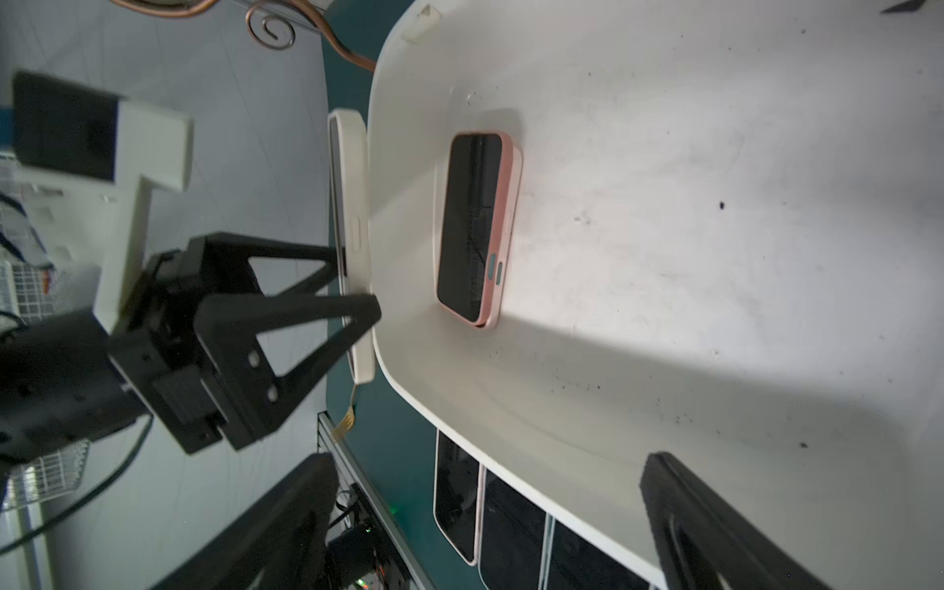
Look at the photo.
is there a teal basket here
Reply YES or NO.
NO
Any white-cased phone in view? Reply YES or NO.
YES
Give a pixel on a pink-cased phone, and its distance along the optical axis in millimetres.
column 478, row 229, 274 mm
